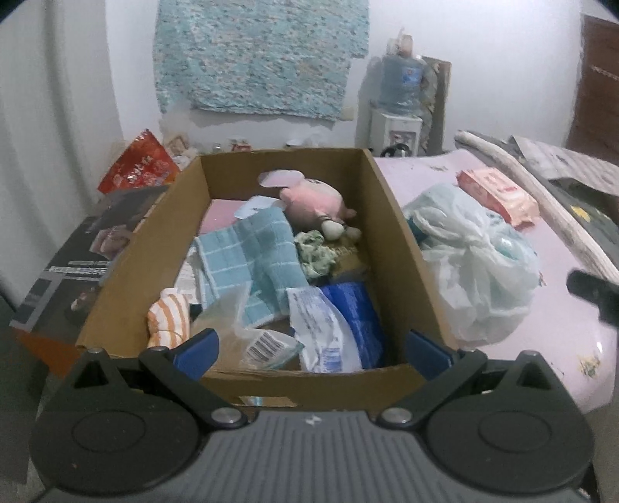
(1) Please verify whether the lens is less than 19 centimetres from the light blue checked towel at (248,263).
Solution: no
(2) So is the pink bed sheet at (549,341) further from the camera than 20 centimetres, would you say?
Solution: yes
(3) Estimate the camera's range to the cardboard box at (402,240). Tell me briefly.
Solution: The camera is separated from the cardboard box at (402,240) by 25.9 centimetres.
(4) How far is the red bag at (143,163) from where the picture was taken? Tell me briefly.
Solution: In camera coordinates, the red bag at (143,163) has a depth of 120.2 centimetres.
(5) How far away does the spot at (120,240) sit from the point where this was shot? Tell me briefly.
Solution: Along the camera's viewing axis, the spot at (120,240) is 52.3 centimetres out.
